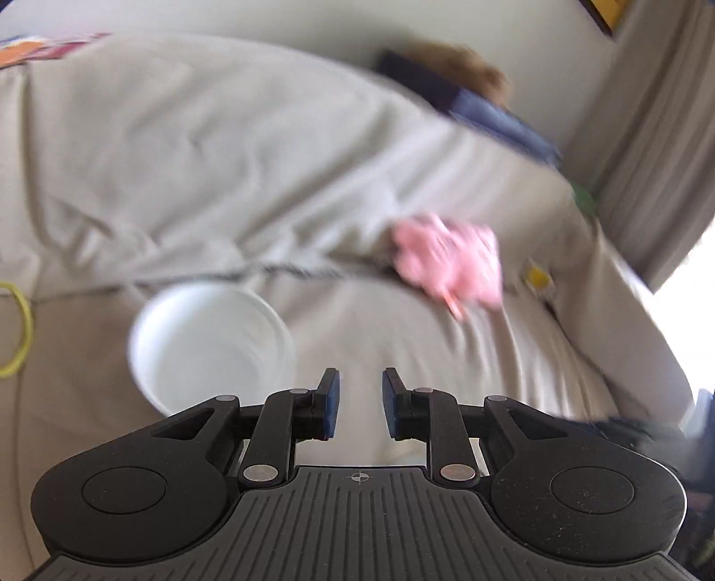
**What's the depth to the white plastic bowl at (209, 344)?
A. 34 centimeters
B. 20 centimeters**
A.

**What's the depth to point (436, 355)?
A. 48 centimeters
B. 76 centimeters**
A.

**What's the depth to the pink plush toy at (452, 264)?
A. 7 centimeters
B. 14 centimeters
C. 54 centimeters
D. 28 centimeters**
C.

